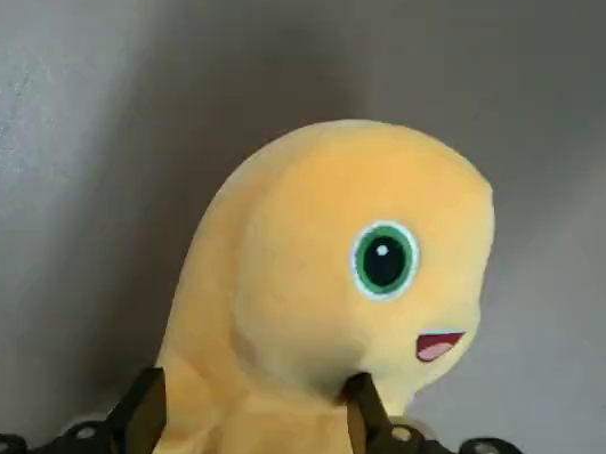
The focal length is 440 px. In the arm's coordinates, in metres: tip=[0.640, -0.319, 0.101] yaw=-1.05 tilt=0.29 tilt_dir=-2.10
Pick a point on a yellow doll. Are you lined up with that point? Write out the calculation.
Yellow doll: pixel (337, 260)
Going straight down, the gripper lands at: (258, 387)
Gap right in the image ≈ 0.025 m
Gap up in the image ≈ 0.050 m
Image right, in the arm's axes = (cos(yaw), sin(yaw)) = (cos(-1.05), sin(-1.05)) = (0.498, -0.867)
Image up, in the arm's axes = (-sin(yaw), cos(yaw)) = (0.867, 0.498)
Move = gap right * image right + gap up * image up = 0.025 * (0.498, -0.867) + 0.050 * (0.867, 0.498) = (0.056, 0.003) m
New position = tip + move = (0.640, -0.319) + (0.056, 0.003) = (0.696, -0.316) m
Length of the move = sqrt(0.056^2 + 0.003^2) = 0.056 m
Lined up (within 0.02 m)? 0.056 >= 0.02, so no
